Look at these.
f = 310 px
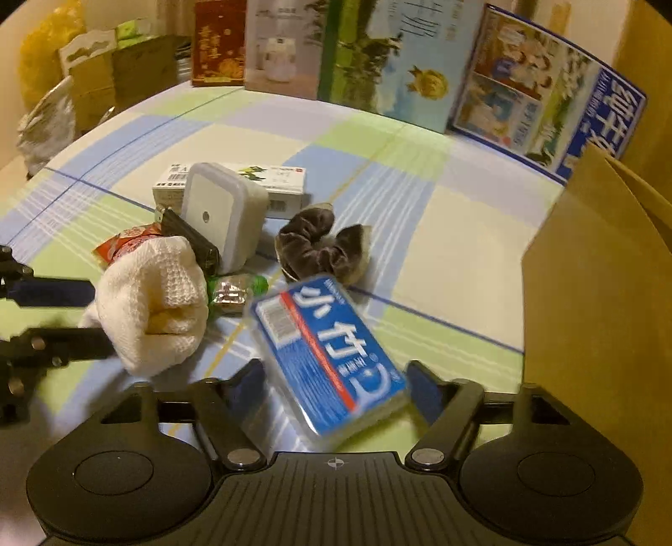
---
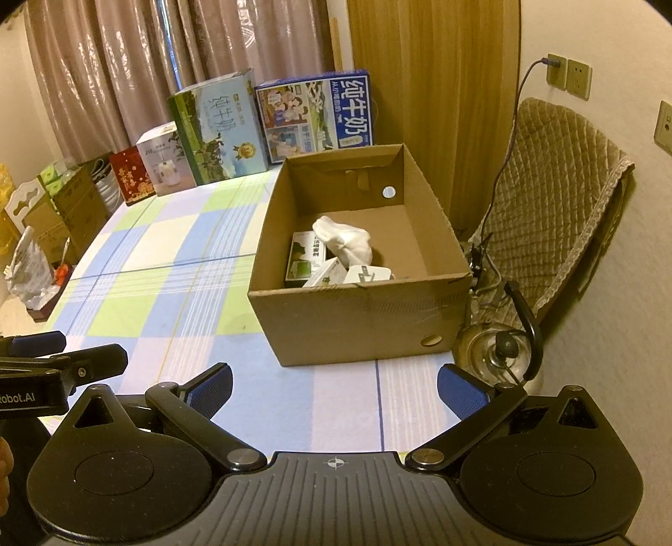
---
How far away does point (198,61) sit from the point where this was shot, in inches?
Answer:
46.6
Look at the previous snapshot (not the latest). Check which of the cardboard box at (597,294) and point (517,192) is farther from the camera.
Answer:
point (517,192)
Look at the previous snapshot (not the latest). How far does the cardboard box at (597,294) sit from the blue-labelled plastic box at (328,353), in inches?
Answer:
5.6
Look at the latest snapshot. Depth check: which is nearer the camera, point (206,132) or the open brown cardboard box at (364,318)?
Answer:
open brown cardboard box at (364,318)
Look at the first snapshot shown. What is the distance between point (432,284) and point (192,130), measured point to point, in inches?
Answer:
13.4
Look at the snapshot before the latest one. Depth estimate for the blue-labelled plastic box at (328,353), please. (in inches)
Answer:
5.7
